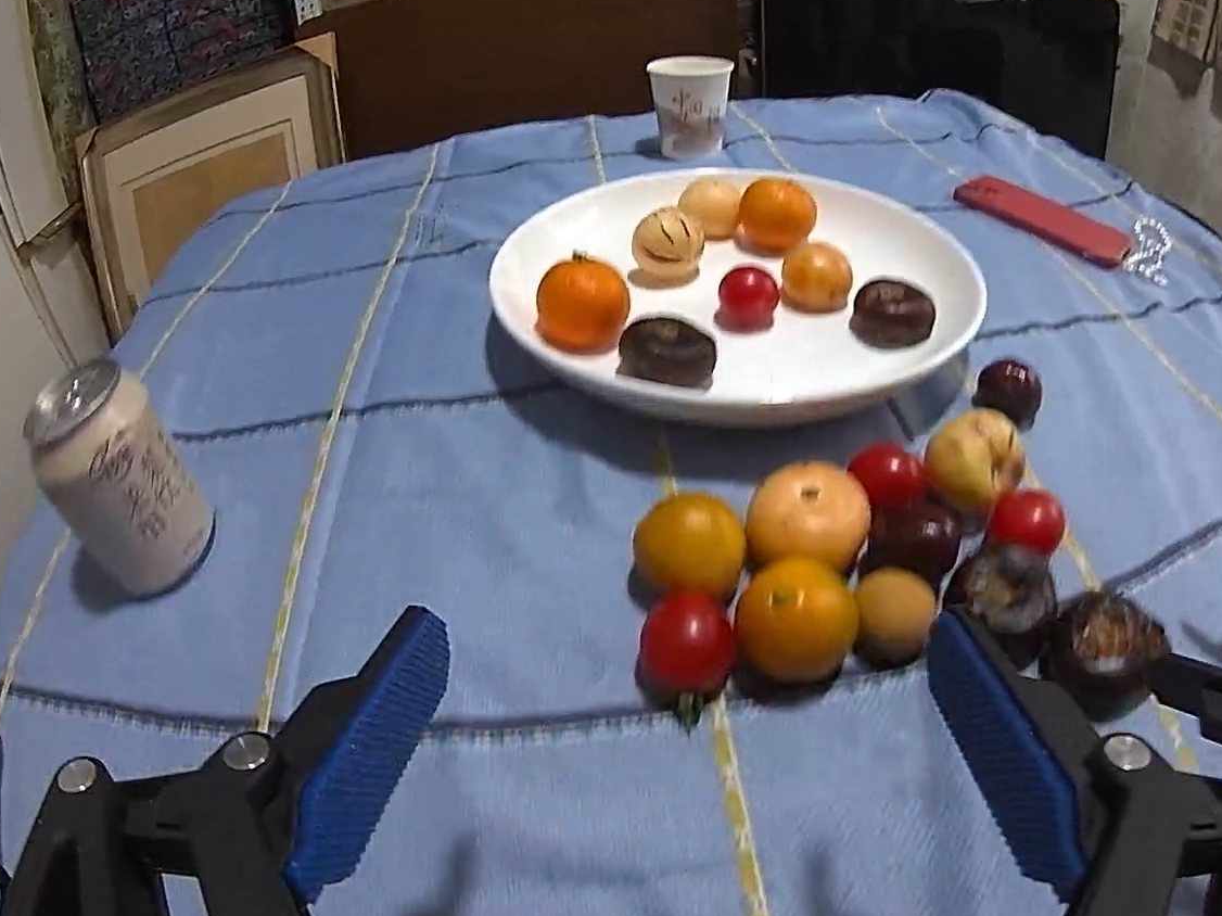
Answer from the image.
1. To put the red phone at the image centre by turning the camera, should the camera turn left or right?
Right
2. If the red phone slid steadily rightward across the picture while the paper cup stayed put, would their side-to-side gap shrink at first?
No
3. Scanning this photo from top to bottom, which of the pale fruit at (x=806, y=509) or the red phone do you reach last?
The pale fruit
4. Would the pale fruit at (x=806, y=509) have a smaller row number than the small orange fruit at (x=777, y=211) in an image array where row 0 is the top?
No
